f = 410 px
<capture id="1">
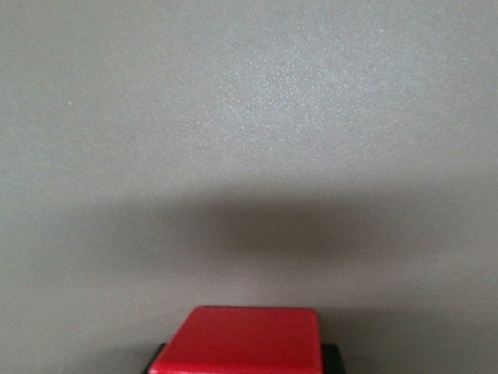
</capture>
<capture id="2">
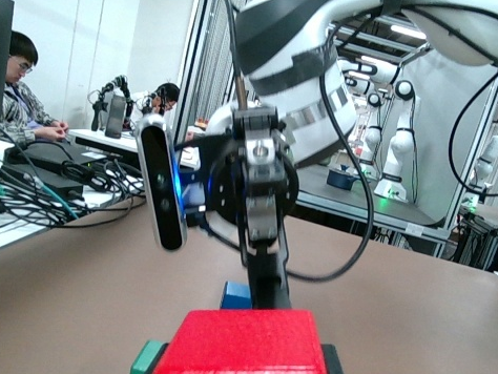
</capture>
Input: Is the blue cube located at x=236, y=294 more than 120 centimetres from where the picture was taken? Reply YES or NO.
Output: NO
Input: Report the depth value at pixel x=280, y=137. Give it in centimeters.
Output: Depth: 35.9 centimetres.
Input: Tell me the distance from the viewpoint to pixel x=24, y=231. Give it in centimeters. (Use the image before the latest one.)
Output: I'd say 16.5 centimetres.
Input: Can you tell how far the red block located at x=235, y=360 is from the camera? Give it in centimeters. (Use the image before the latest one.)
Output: About 11.7 centimetres.
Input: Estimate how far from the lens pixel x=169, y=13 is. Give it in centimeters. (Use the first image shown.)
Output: I'd estimate 15.5 centimetres.
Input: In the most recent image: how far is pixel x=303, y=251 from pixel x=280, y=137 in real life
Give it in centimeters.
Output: Best guess: 73.0 centimetres.
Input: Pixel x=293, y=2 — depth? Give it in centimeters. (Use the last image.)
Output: 45.0 centimetres, roughly.
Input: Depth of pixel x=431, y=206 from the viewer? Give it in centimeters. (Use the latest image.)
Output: Roughly 226.6 centimetres.
